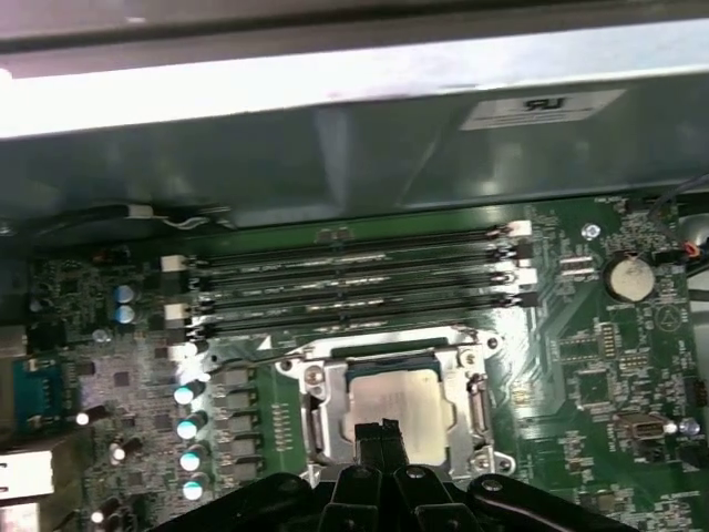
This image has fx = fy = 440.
3D distance between the point at (18, 294) and the point at (317, 350): 5.1 inches
the point at (557, 380)–the point at (172, 392) distance: 6.9 inches
the point at (389, 473) to the point at (557, 246) straight line: 5.4 inches
sensor-to-point at (557, 380) distance: 7.9 inches
the point at (389, 473)-to-point at (245, 224) depth gap: 3.2 inches
the point at (172, 392) depth: 7.8 inches
